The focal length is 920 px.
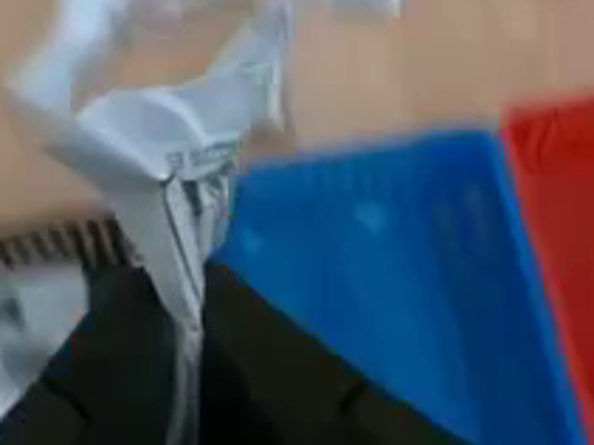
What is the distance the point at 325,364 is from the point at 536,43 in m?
0.348

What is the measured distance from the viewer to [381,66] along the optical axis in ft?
1.286

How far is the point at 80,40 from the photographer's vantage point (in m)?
0.367

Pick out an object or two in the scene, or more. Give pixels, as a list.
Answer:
- crumpled white packet (161, 153)

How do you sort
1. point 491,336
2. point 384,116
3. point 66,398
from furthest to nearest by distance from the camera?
point 384,116
point 491,336
point 66,398

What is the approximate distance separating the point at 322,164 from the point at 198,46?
3.42 inches

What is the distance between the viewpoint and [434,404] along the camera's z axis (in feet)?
1.228

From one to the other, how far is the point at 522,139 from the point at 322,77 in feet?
0.266

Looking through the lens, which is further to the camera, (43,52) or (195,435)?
(43,52)

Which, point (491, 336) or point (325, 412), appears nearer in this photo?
point (325, 412)

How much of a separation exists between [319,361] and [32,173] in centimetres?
30.0

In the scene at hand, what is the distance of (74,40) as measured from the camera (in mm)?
366

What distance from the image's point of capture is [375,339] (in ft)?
1.227

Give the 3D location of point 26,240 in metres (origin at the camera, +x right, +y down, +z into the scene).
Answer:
(-0.097, 0.007, 0.320)

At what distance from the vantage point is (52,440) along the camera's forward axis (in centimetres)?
6.3

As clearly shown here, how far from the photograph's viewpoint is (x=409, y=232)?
1.253 feet

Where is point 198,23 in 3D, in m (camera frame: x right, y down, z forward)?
(-0.041, -0.083, 0.380)

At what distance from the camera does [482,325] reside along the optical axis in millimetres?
363
